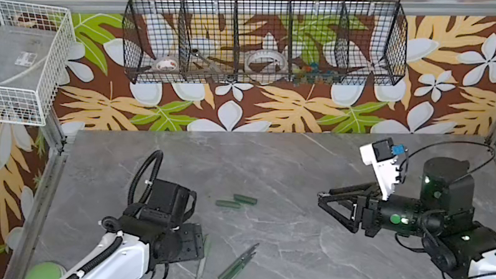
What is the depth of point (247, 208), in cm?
108.8
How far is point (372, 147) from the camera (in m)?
0.704
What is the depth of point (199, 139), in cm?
123.6
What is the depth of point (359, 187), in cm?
77.0
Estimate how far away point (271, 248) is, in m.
1.023
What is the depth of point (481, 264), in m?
0.574
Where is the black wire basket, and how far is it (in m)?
(271, 34), 1.009 m
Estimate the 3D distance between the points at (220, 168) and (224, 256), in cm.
25.8
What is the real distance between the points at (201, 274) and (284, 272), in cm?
18.0
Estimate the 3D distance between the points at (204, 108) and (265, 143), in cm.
18.5
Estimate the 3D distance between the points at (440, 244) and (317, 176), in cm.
54.3
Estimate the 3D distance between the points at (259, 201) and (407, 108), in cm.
46.7
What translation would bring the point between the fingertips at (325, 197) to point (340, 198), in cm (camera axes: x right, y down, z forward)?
1.5, 0.1, -5.3
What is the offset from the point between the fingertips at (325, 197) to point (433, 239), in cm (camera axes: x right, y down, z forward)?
12.9, 5.6, -13.7
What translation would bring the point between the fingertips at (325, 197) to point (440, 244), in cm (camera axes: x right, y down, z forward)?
13.4, 6.1, -14.6
